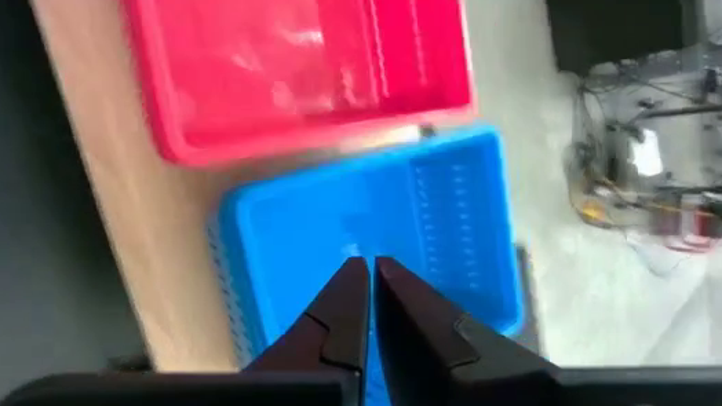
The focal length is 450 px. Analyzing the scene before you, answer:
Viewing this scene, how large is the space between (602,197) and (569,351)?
95.1 centimetres

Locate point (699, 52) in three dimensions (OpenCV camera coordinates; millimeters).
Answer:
(1609, -715, 2218)

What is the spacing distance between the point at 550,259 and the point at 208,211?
2.454 meters

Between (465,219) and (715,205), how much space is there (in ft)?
11.264

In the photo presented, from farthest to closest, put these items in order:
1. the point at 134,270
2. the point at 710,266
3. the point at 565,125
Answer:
the point at 710,266, the point at 565,125, the point at 134,270

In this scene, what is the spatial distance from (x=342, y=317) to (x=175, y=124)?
0.305 ft

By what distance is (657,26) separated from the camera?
1.977 metres

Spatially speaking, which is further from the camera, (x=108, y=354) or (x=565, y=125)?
(x=565, y=125)

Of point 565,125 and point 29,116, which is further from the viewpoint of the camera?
point 565,125

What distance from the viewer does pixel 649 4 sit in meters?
1.959

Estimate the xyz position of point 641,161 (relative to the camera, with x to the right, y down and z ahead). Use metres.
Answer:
(1.764, -0.260, 2.917)

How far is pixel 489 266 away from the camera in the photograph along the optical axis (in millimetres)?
256

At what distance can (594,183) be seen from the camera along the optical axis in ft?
8.983

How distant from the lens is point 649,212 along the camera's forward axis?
3.135 meters

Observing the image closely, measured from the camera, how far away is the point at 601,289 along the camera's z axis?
9.206 ft

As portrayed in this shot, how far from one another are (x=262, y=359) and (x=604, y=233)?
3.142 metres

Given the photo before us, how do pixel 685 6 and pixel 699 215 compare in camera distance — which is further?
pixel 699 215

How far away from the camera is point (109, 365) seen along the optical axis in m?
0.309

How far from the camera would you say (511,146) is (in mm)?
2141

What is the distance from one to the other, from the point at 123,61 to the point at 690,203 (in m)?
3.662

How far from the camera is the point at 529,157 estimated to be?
2250 millimetres

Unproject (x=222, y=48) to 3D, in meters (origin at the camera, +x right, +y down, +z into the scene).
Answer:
(-0.067, -0.075, 0.215)

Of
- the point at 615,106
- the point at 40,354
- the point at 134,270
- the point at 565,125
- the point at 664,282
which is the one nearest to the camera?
the point at 134,270
